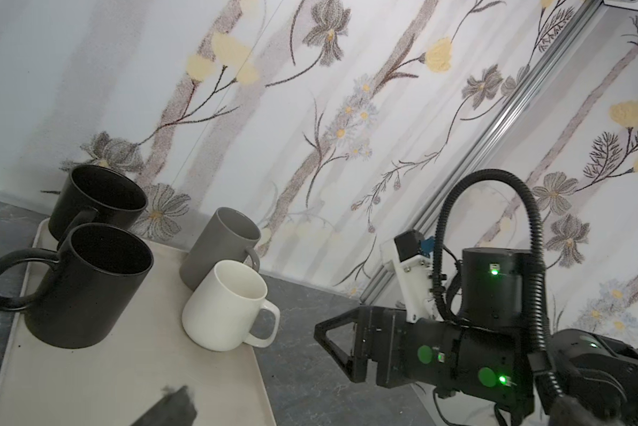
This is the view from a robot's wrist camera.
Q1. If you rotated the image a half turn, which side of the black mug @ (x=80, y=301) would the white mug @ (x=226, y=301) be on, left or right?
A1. left

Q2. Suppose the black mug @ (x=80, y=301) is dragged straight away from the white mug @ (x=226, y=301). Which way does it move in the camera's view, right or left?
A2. left

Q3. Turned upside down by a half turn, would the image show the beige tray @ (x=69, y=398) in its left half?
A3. no

